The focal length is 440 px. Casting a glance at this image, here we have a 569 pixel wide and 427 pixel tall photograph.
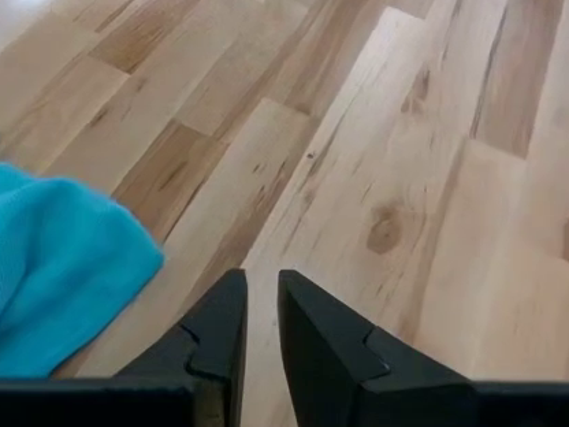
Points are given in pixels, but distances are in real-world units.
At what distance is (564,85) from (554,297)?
0.183 meters

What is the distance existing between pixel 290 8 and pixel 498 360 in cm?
28.9

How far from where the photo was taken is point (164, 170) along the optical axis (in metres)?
0.267

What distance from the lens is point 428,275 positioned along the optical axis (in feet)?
0.864

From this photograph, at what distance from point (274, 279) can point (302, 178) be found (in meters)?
0.070

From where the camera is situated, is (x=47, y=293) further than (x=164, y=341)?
Yes

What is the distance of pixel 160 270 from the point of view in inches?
9.29

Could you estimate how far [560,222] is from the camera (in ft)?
0.977

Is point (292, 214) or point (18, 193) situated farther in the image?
point (292, 214)

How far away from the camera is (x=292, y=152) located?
0.290 meters

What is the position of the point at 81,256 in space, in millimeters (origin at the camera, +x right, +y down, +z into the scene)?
(-100, 21, 207)

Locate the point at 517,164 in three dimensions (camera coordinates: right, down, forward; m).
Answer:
(0.154, -0.032, 0.316)

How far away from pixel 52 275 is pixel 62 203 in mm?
36

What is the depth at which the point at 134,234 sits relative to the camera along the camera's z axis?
0.742 ft

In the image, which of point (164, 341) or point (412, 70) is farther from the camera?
point (412, 70)

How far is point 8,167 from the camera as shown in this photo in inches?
8.77

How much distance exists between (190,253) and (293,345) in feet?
0.529

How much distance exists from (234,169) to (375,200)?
3.51 inches

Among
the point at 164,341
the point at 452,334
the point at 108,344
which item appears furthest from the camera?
the point at 452,334

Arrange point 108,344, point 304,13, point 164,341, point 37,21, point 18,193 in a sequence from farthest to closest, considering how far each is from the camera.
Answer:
point 304,13
point 37,21
point 108,344
point 18,193
point 164,341

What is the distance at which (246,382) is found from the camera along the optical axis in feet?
0.713

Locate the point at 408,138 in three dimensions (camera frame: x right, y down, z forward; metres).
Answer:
(0.082, -0.050, 0.312)

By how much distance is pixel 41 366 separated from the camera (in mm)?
192
